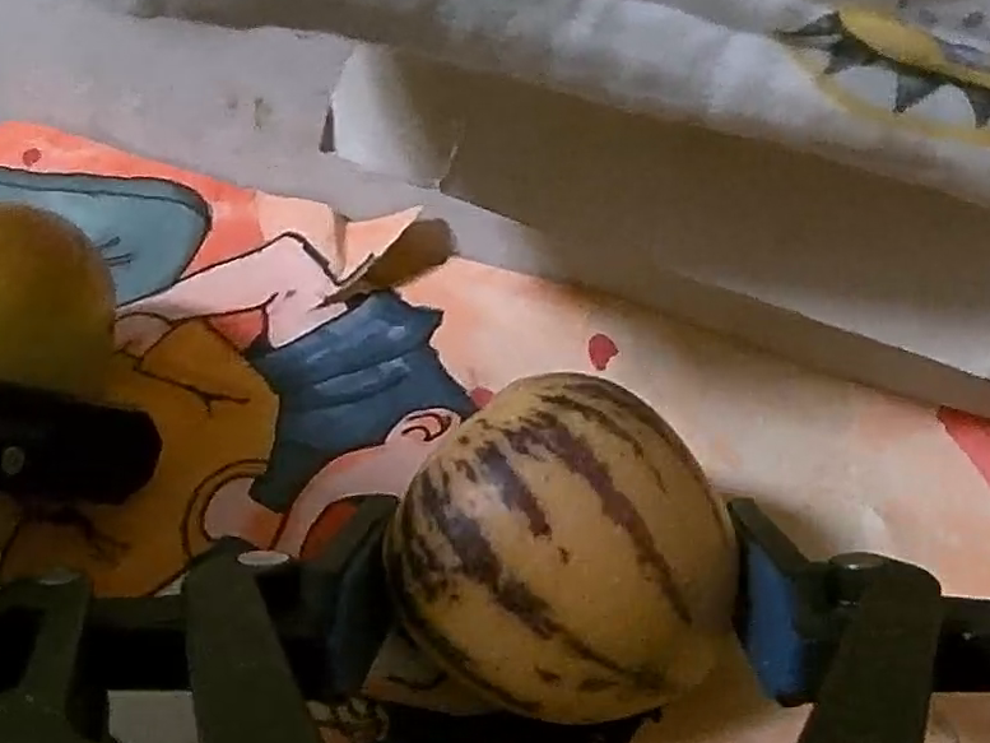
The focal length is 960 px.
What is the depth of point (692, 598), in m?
0.111
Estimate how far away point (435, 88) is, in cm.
17.3
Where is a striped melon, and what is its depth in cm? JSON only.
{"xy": [562, 548], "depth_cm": 10.6}
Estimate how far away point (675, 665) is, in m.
0.111
